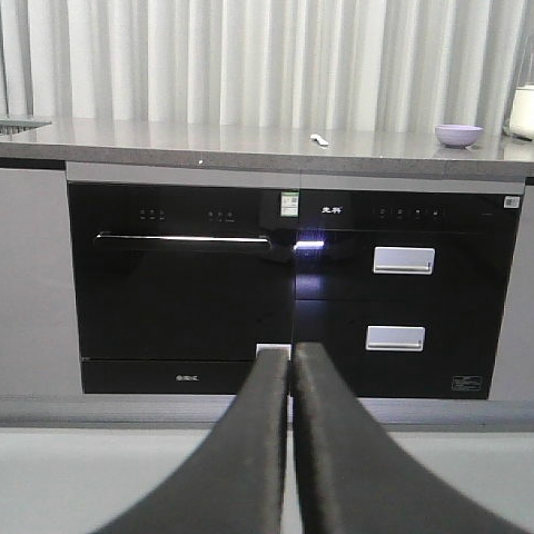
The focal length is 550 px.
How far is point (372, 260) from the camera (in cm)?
149.8
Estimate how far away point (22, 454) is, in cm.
150.0
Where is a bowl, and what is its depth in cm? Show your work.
Location: (456, 136)
Edge pixels: (436, 136), (478, 136)
Apparent size = 478 - 436 = 42 px
Physical size ≈ 11.6 cm
Depth = focal length * physical size / apparent size = 550 * 11.6 / 42 = 151.9 cm
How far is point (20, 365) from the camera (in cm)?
155.1
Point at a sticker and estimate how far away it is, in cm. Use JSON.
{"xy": [290, 197], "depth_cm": 143.1}
